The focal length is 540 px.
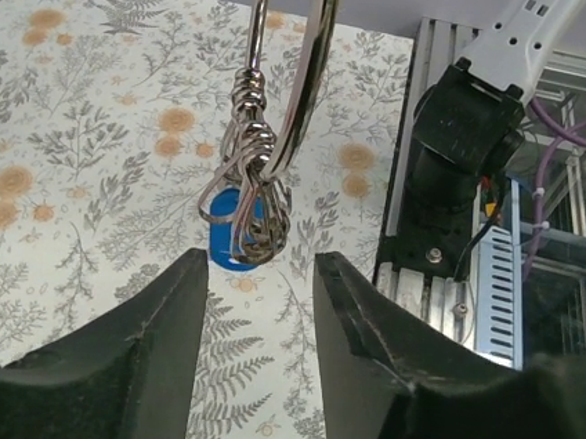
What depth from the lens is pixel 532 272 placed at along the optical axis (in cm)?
51.6

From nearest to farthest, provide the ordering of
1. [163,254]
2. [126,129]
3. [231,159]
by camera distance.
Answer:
[231,159]
[163,254]
[126,129]

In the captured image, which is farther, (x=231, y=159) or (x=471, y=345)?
(x=471, y=345)

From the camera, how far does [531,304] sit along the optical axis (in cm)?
49.5

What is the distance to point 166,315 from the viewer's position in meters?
0.095

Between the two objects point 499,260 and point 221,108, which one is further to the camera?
point 221,108

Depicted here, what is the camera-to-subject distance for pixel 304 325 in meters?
0.464

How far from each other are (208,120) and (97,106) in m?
0.127

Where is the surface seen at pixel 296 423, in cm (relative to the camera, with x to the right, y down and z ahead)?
(0.2, 15.5, 41.7)

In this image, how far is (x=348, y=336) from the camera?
0.091 m

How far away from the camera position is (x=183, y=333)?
0.110 metres

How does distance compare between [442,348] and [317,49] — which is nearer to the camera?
[442,348]

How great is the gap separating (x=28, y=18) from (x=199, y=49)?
23.7 centimetres

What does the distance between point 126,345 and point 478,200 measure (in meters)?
0.530

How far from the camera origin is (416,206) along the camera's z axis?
53.7 centimetres

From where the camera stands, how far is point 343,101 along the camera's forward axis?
633 mm

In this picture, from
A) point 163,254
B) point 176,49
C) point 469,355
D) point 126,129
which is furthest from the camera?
point 176,49

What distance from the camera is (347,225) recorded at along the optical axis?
1.738ft

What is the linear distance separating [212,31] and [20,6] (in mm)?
265

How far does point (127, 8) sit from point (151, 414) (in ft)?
2.394

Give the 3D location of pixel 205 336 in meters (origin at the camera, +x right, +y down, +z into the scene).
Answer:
(-0.073, 0.097, 0.450)

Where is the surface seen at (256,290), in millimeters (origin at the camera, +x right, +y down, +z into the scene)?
(-33, 63, 480)

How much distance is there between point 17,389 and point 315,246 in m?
0.472
